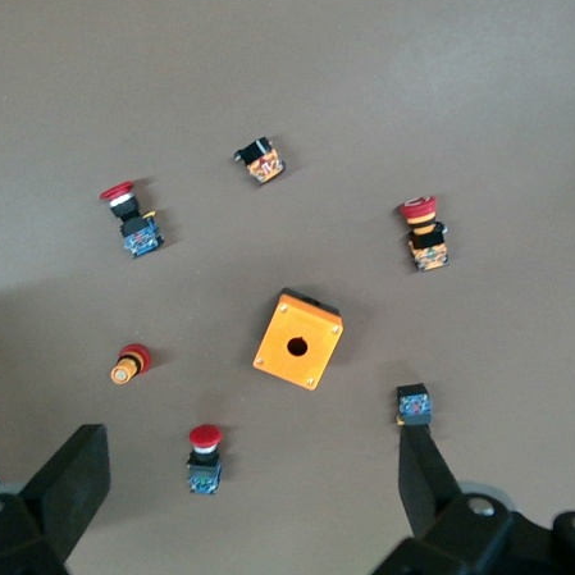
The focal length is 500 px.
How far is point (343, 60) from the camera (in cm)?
51.4
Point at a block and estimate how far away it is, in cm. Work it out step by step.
Pixel: (305, 331)
Edges: (284, 380), (316, 301)
Span in pixels = sqrt((316 - 284)^2 + (380 - 301)^2) = 85 px
True span: about 9.0 cm
Distance = focal length * true span / span in pixels = 500 * 9.0 / 85 = 52.9 cm
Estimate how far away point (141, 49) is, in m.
0.519
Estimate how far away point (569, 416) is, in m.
0.594
